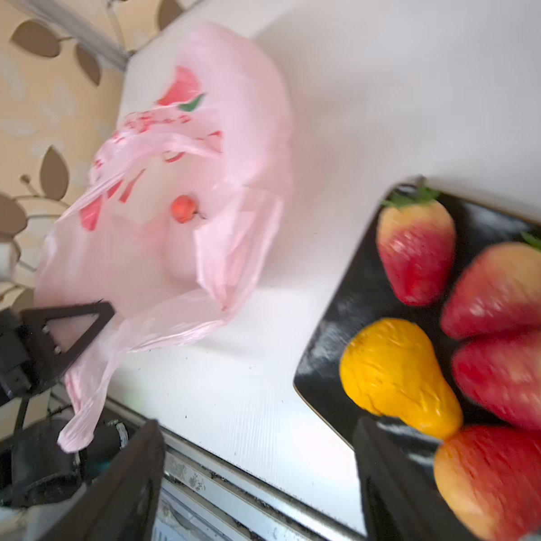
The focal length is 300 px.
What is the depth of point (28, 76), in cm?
64.2
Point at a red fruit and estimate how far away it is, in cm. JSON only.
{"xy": [506, 472], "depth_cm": 16.4}
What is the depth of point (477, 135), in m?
0.25
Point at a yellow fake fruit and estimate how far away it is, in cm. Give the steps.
Location: (391, 376)
Edge pixels: (357, 404), (439, 366)
Size in pixels = √((439 − 357)² + (404 − 366)²) = 90 px
True size ≈ 5.9 cm
Distance from the camera = focal length × true size / size in pixels = 300 × 5.9 / 90 = 19.7 cm
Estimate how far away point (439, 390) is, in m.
0.20
